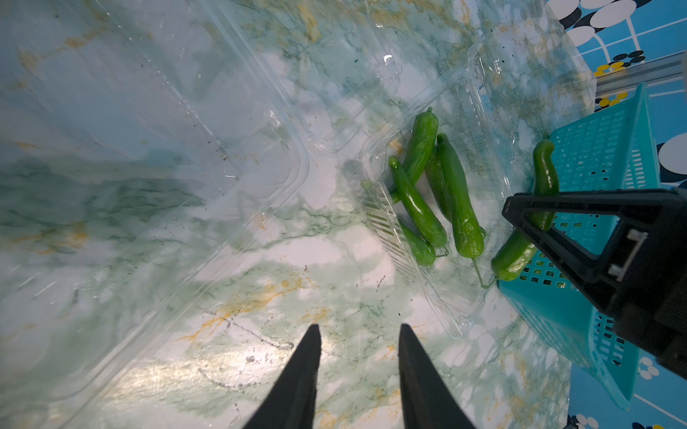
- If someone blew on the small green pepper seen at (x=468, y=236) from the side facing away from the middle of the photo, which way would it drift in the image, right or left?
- Left.
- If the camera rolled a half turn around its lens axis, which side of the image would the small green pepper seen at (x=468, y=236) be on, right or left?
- Left.
